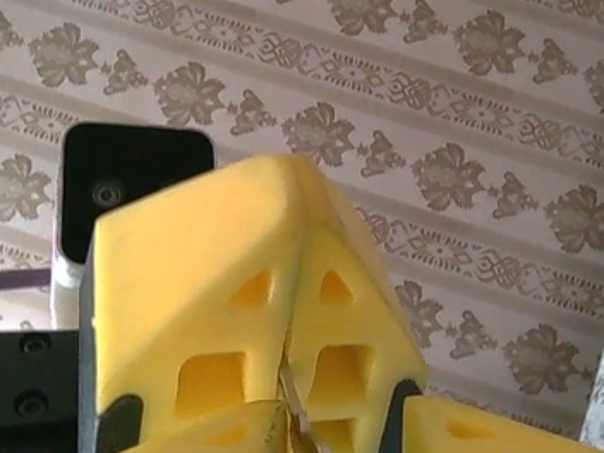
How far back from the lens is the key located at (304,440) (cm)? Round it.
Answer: It's 10 centimeters away.
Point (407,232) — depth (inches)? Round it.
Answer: About 26 inches.
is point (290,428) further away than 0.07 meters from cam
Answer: yes
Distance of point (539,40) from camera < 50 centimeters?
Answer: no
